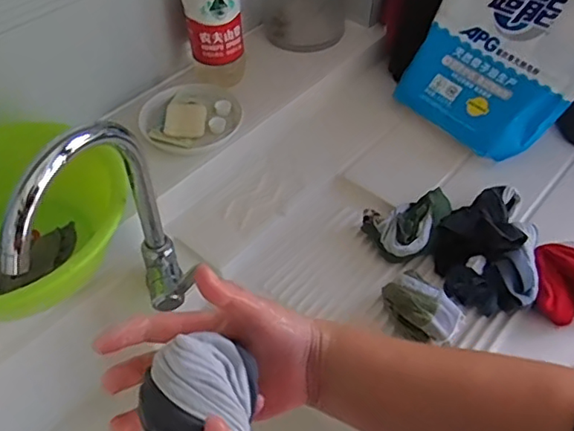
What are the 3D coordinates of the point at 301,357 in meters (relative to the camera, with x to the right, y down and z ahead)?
(0.010, 0.102, 0.402)

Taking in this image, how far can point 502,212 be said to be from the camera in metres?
0.752

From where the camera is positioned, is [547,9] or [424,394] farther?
[547,9]

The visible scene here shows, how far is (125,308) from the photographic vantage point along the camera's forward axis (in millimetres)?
769

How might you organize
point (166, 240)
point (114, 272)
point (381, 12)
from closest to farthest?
1. point (166, 240)
2. point (114, 272)
3. point (381, 12)

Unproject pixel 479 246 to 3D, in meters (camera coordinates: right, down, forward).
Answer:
(0.246, 0.039, 0.713)

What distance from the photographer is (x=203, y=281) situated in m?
0.349

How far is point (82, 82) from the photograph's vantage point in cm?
83.9

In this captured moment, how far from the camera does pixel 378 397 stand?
395 millimetres

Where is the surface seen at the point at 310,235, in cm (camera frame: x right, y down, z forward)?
(3.4, 3.0, 82.2)

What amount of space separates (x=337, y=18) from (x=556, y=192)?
50.9 cm

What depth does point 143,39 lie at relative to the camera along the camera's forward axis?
33.81 inches

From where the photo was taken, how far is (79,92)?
840 millimetres

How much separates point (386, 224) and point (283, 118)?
0.909 feet

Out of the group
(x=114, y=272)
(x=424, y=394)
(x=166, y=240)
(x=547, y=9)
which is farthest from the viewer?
(x=547, y=9)

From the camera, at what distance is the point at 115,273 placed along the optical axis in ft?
2.475

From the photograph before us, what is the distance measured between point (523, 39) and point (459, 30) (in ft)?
0.333

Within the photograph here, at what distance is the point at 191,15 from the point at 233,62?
108 mm

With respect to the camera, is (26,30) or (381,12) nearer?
(26,30)

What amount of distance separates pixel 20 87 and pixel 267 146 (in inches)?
14.47

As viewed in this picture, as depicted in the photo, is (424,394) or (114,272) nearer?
(424,394)

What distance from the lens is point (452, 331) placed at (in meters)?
0.629

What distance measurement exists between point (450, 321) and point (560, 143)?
0.469 metres
